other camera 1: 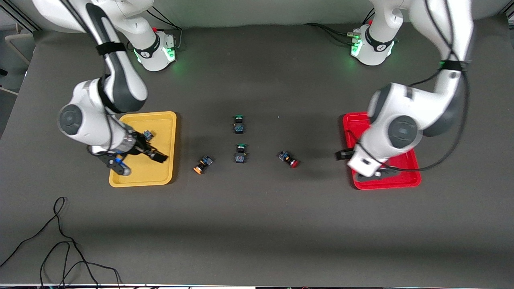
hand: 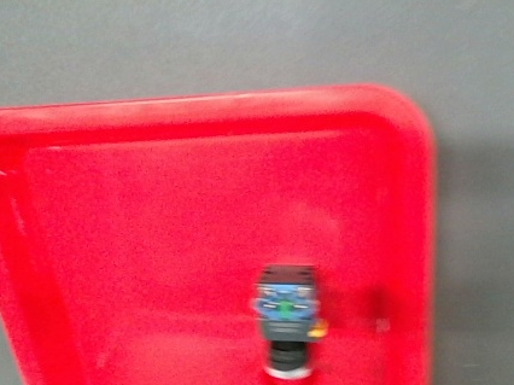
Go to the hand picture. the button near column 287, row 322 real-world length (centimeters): 7.3
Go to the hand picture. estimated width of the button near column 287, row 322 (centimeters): 3.6
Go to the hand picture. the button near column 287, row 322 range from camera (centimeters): 28.1
